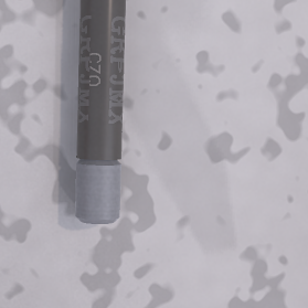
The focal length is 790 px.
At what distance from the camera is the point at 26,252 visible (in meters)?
0.15

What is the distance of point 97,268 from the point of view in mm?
156

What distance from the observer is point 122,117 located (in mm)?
149

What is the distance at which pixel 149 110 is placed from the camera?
0.512ft
